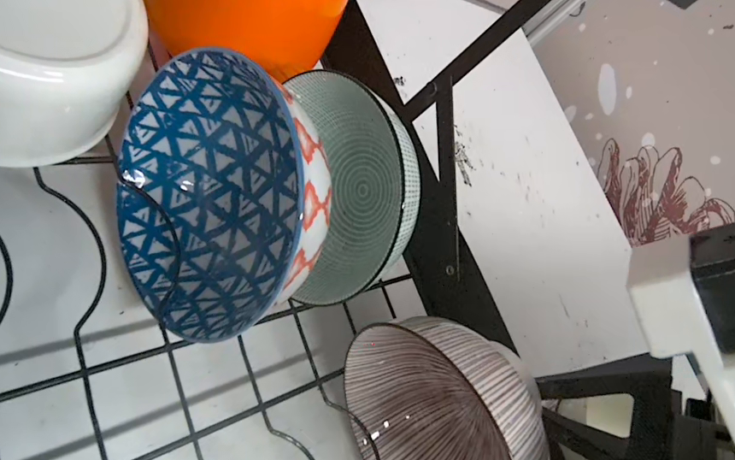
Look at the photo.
The brown-striped bowl @ (436, 435) sits 30 centimeters from the camera.
In this image, the depth of the spot at (246, 173) is roughly 29 centimeters.
Comparing how far the spot at (220, 386) and the spot at (648, 273) are from the camera, the farther is the spot at (220, 386).
Between the spot at (86, 250) and the spot at (650, 335), the lens is nearest to the spot at (650, 335).
The spot at (708, 100) has a depth from the camera of 70 centimeters.
From the viewpoint of this photo, the spot at (642, 303) is 19 centimeters away.
